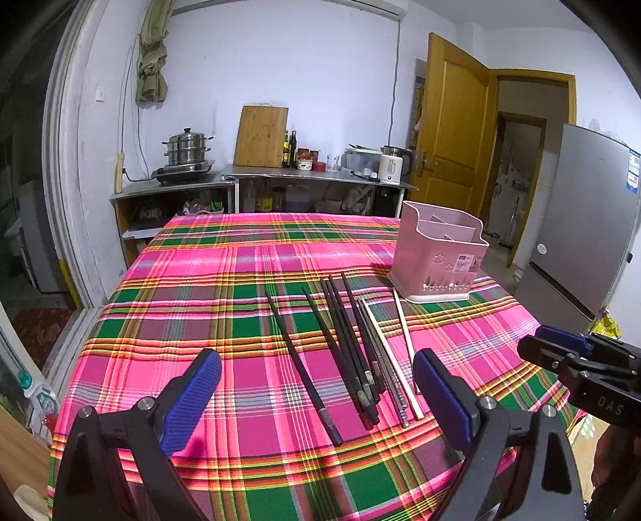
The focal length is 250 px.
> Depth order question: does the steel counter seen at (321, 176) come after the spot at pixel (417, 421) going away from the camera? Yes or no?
Yes
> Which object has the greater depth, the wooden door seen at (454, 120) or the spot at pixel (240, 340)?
That would be the wooden door seen at (454, 120).
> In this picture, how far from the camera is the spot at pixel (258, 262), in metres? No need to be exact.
The spot at pixel (258, 262) sits about 0.43 m away.
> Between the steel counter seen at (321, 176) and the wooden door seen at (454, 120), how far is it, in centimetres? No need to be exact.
Best guess: 113 cm.
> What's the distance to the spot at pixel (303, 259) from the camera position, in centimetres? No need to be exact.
Roughly 45 cm.
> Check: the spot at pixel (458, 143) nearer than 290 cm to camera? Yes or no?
Yes
